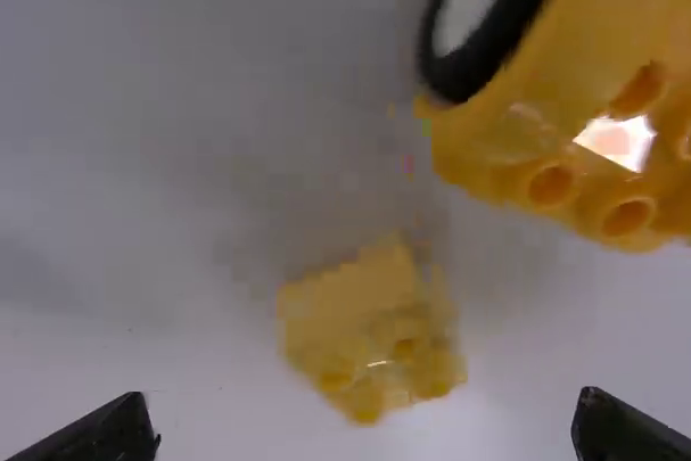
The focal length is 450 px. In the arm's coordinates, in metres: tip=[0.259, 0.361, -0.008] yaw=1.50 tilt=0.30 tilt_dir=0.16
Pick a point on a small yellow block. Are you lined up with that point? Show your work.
Small yellow block: at (364, 330)
Where the gripper would land: (360, 386)
Offset right in the picture ~ 0.002 m
Offset up in the picture ~ 0.014 m
Picture right, in the arm's axes = (cos(yaw), sin(yaw)) = (cos(1.50), sin(1.50)) = (0.071, 0.997)
Picture up, in the arm's axes = (-sin(yaw), cos(yaw)) = (-0.997, 0.071)
Move = offset right * picture right + offset up * picture up = 0.002 * (0.071, 0.997) + 0.014 * (-0.997, 0.071) = (-0.014, 0.003) m
Goal = tip + move = (0.259, 0.361) + (-0.014, 0.003) = (0.245, 0.364) m
Length of the move = sqrt((-0.014)**2 + 0.003**2) = 0.014 m
Lined up (within 0.02 m)? 0.014 < 0.02, so yes
